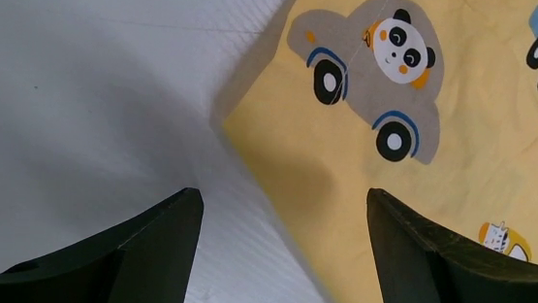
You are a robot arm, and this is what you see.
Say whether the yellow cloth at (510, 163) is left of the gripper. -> Nope
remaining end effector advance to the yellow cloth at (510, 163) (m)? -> 0.050 m
